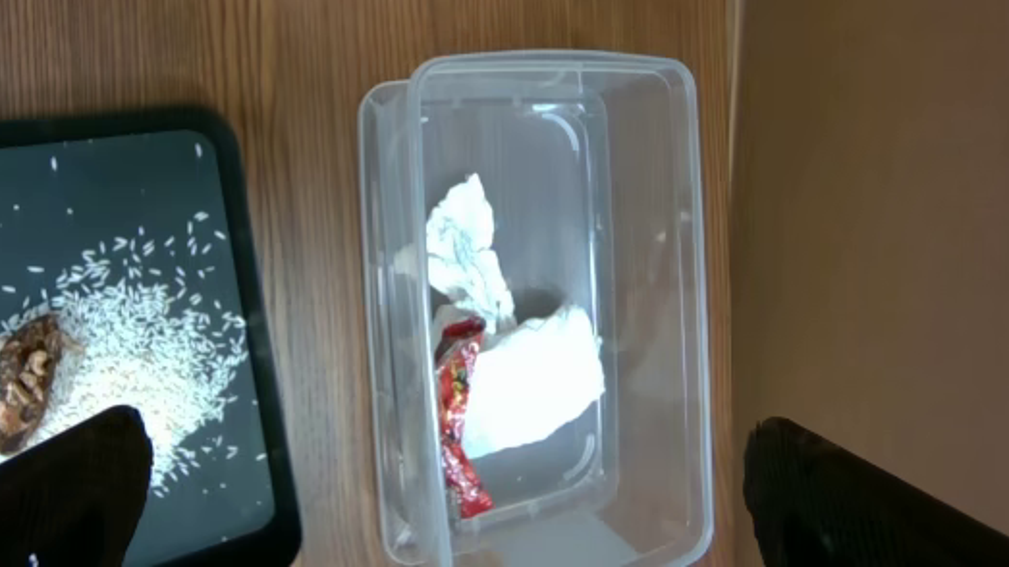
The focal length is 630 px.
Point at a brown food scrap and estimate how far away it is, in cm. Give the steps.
Position in the image: (27, 361)
Opposite edges: (0, 452), (41, 317)
Size in pixels = √((41 − 0)² + (452 − 317)²) = 141 px
Physical size ≈ 7.2 cm
Distance from the camera = focal length × physical size / size in pixels = 630 × 7.2 / 141 = 32.2 cm
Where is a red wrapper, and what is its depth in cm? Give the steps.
Position in the image: (463, 334)
Opposite edges: (458, 323), (468, 518)
Size in pixels = √((468 − 458)² + (518 − 323)²) = 195 px
Physical size ≈ 12.7 cm
Distance from the camera = focal length × physical size / size in pixels = 630 × 12.7 / 195 = 41.0 cm
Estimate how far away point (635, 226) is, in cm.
44.3
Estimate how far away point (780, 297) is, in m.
0.531
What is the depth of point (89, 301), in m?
0.344
